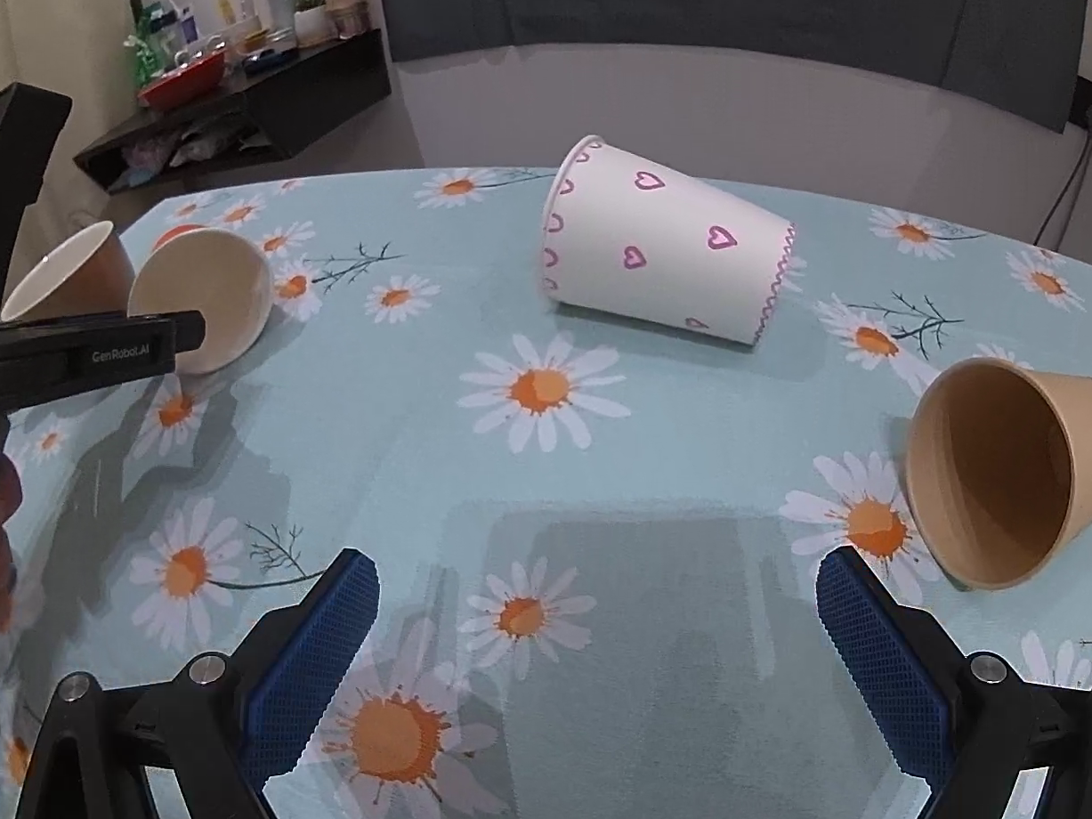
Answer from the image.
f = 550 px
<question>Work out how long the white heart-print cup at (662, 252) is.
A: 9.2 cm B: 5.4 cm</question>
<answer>A</answer>
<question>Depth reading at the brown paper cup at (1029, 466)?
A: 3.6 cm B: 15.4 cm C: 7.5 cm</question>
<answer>B</answer>
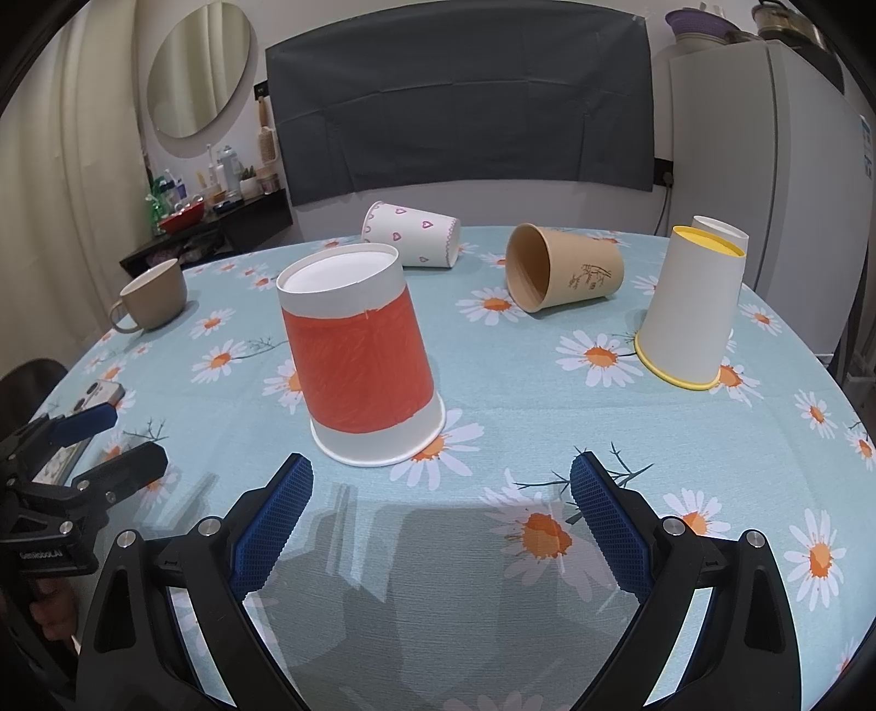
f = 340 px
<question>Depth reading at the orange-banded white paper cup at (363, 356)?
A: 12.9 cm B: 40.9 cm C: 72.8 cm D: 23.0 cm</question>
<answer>A</answer>
